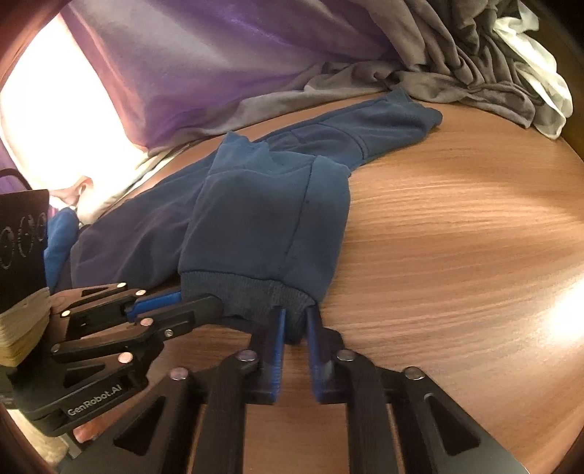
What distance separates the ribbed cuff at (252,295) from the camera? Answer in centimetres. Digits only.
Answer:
12.3
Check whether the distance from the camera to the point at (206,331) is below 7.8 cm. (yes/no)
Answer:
no
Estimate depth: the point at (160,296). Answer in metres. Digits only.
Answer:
0.121
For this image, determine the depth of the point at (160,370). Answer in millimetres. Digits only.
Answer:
153
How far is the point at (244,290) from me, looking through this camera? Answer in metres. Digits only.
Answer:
0.124
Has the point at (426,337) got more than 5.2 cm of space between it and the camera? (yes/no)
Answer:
yes
